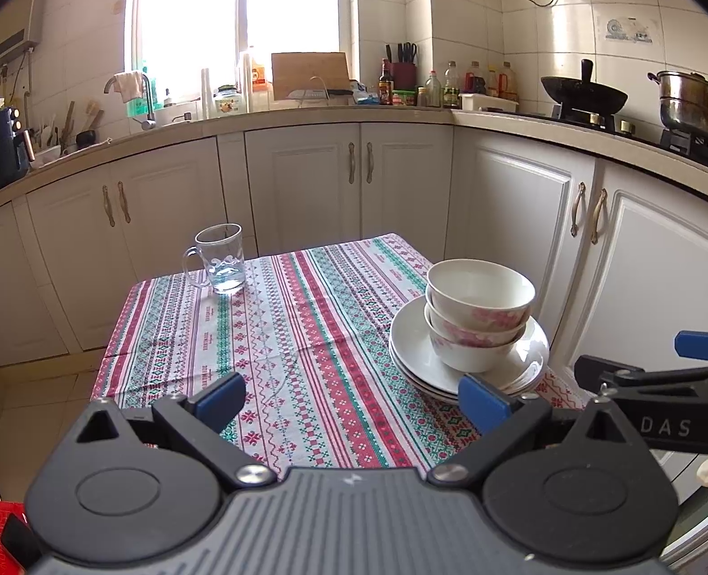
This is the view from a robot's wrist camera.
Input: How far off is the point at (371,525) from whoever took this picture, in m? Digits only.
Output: 0.042
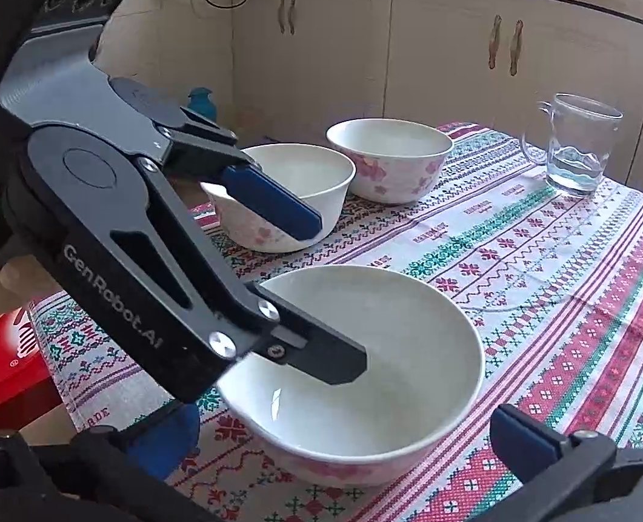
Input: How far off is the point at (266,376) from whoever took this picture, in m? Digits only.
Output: 0.170
